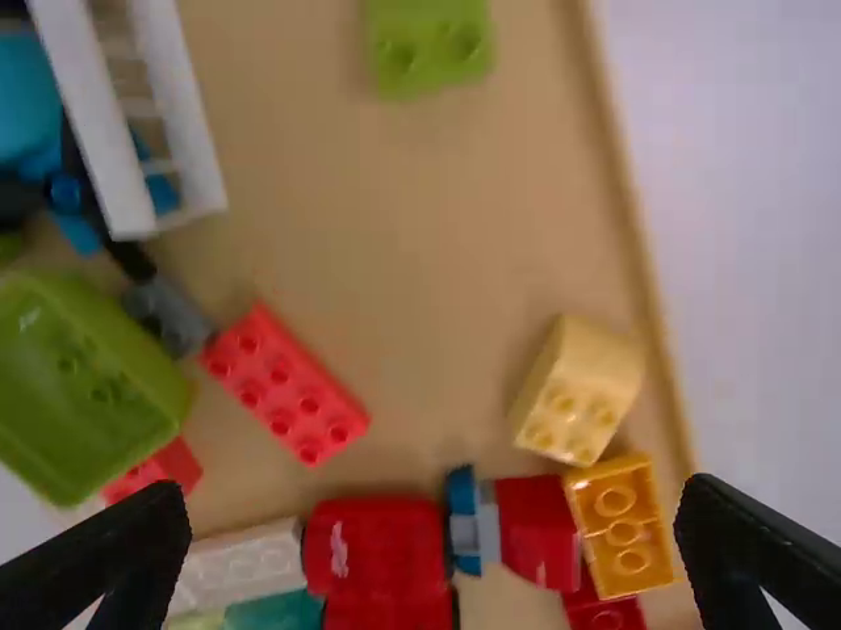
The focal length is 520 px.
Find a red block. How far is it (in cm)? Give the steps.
Pixel: (285, 383)
Opposite edges: (227, 329), (342, 448)
Size in the image = sqrt((342 - 227)^2 + (448 - 329)^2) = 165 px
Physical size ≈ 6.3 cm
Depth = focal length * physical size / size in the image = 520 * 6.3 / 165 = 19.9 cm
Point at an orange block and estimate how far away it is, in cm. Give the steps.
Pixel: (619, 524)
Opposite edges: (583, 538), (662, 514)
Size in the image = sqrt((662 - 583)^2 + (538 - 514)^2) = 83 px
Physical size ≈ 3.1 cm
Depth = focal length * physical size / size in the image = 520 * 3.1 / 83 = 19.4 cm
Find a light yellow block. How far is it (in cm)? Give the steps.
Pixel: (577, 391)
Opposite edges: (545, 456), (609, 331)
Size in the image = sqrt((609 - 545)^2 + (456 - 331)^2) = 140 px
Physical size ≈ 5.1 cm
Depth = focal length * physical size / size in the image = 520 * 5.1 / 140 = 18.9 cm
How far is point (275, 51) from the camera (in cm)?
16.0
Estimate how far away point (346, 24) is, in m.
0.155
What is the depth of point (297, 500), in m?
0.231
